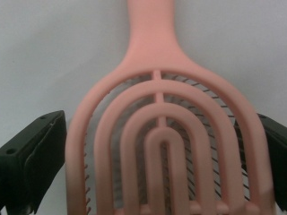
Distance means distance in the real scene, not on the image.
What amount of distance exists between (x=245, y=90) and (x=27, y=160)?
0.351 ft

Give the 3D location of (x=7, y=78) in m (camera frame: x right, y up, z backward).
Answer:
(-0.078, 0.017, -0.105)

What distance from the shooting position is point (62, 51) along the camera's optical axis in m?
0.106

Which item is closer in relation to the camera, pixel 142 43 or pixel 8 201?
pixel 8 201

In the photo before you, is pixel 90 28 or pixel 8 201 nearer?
pixel 8 201

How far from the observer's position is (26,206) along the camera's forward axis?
6.1cm

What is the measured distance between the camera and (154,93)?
0.073m

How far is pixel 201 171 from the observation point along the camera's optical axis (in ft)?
0.223

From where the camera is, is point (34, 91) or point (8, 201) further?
point (34, 91)

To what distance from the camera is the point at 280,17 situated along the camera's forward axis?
109 mm

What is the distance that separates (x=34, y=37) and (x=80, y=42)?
0.088 ft

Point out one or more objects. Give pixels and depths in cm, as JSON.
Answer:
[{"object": "pink hairbrush", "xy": [164, 135], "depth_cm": 7.1}]

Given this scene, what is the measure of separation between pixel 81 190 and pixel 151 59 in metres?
0.055

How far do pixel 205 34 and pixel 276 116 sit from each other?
0.190 ft

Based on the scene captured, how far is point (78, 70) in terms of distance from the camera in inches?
4.17

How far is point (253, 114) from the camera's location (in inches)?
2.93

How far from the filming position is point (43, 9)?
0.106 m

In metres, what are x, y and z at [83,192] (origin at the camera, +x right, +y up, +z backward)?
(-0.021, -0.029, -0.065)
